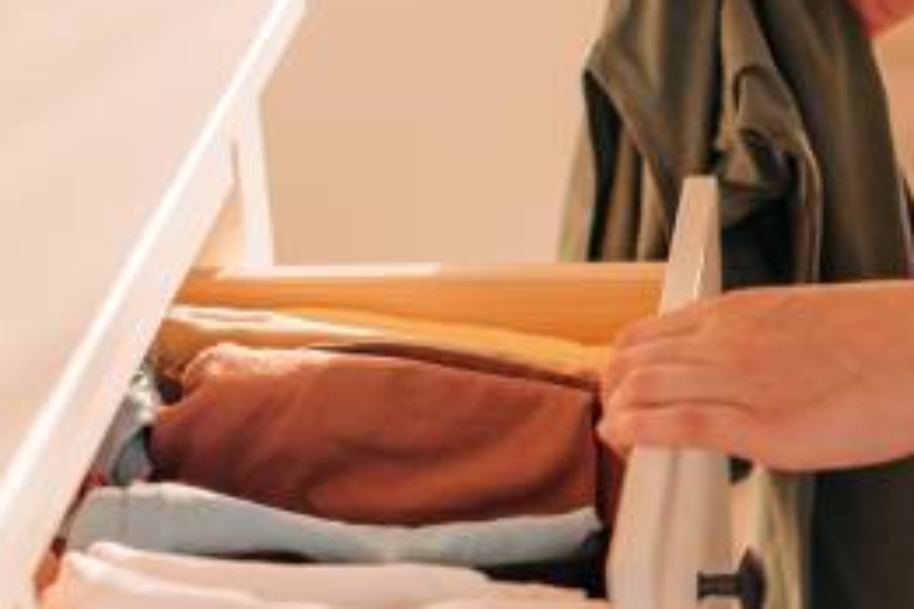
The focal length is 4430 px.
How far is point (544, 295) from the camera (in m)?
2.467
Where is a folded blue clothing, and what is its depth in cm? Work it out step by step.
Position in the image: (313, 533)
Edges: (75, 519), (586, 540)
Apparent size = sqrt((586 - 75)^2 + (540 - 519)^2) = 511 px
Actual size: about 25.4 cm
Distance = focal length * actual size / apparent size = 4430 * 25.4 / 511 = 220.2 cm
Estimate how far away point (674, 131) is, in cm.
257.3
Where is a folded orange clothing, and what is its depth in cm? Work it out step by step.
Position in the image: (383, 435)
Edges: (159, 421), (607, 456)
Apparent size = sqrt((607 - 159)^2 + (456 - 421)^2) = 449 px
Actual size: about 23.3 cm
Distance = focal length * actual size / apparent size = 4430 * 23.3 / 449 = 229.9 cm
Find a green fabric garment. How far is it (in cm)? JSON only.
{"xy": [782, 222], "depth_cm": 263.2}
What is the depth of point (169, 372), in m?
2.384
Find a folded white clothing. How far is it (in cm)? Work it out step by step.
Position in the image: (295, 593)
Edges: (57, 586), (604, 607)
Apparent size = sqrt((604 - 57)^2 + (607 - 586)^2) = 547 px
Actual size: about 26.2 cm
Distance = focal length * actual size / apparent size = 4430 * 26.2 / 547 = 212.2 cm
